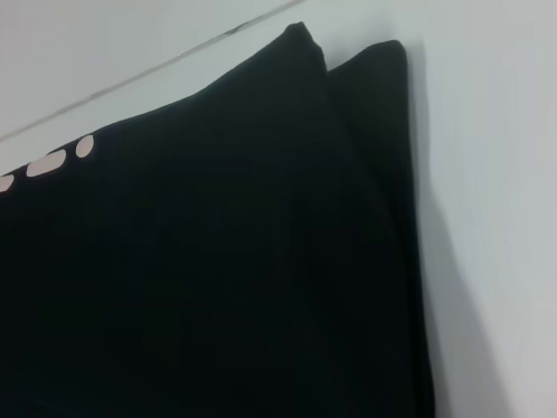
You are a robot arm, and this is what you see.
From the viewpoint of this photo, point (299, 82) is 0.322 metres away.
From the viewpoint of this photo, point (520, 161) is 0.260 metres away.
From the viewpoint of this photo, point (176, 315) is 0.299 metres away.
